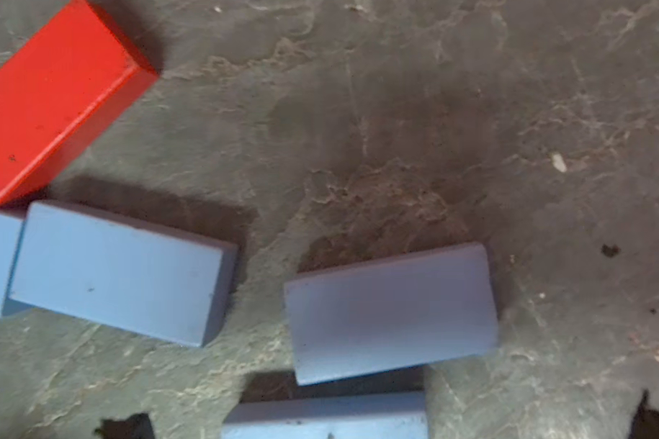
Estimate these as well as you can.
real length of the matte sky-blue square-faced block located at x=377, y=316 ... 6.0 centimetres
